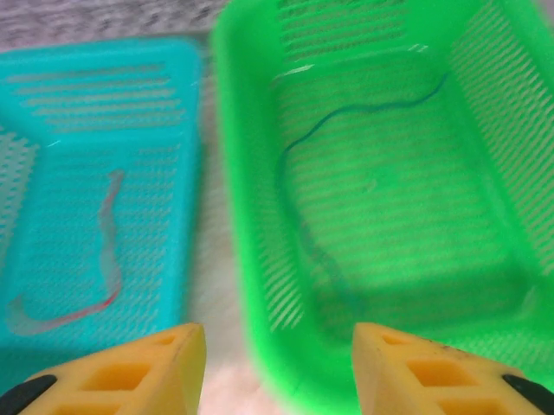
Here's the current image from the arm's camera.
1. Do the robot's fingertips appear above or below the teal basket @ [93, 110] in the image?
Below
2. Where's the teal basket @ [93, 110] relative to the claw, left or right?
Left
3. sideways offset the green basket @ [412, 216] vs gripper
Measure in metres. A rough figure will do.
0.13m right
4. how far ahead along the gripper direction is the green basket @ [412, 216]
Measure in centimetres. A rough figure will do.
22cm
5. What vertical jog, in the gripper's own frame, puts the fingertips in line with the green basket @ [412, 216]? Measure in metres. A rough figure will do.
0.07m down
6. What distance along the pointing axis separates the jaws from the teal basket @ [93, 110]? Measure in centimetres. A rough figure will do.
31cm
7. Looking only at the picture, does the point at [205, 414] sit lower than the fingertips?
Yes
